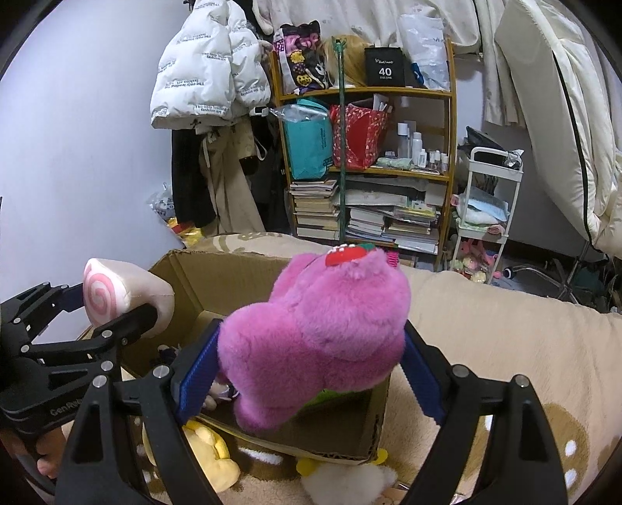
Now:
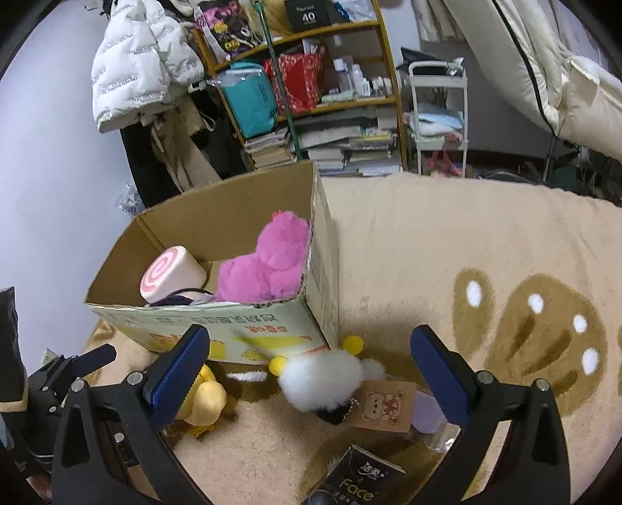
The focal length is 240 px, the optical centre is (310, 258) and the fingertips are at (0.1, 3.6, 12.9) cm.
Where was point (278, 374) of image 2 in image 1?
[303, 473]
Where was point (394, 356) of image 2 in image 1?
[408, 468]
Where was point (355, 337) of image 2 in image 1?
[382, 450]
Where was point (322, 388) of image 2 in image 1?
[347, 495]
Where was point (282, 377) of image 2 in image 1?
[307, 478]
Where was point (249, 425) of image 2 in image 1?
[254, 500]
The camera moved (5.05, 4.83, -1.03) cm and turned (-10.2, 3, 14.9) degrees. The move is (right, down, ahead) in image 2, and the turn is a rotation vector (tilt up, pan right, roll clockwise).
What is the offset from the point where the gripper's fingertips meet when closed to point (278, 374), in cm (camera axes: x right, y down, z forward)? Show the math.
Same point in image 1: (303, 473)
Lens distortion: too large to triangulate
Depth ≈ 16.3 cm
Right of the camera ≈ -2.4 cm
Down from the camera ≈ 8.7 cm
Offset = (right, down, depth) - fingertips = (-2.4, 8.7, 16.3) - (0.1, 3.6, 12.9) = (-2.5, 5.1, 3.4) cm
Is that point where the fingertips would close? no
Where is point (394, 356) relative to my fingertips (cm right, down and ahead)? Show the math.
Same point in image 1: (408, 468)
Lens distortion: too large to triangulate
Depth ≈ 18.2 cm
Right of the camera ≈ 7.2 cm
Down from the camera ≈ 8.3 cm
Offset = (right, down, depth) - fingertips = (7.2, 8.3, 18.2) - (0.1, 3.6, 12.9) = (7.1, 4.7, 5.3) cm
Is that point where the fingertips would close? no
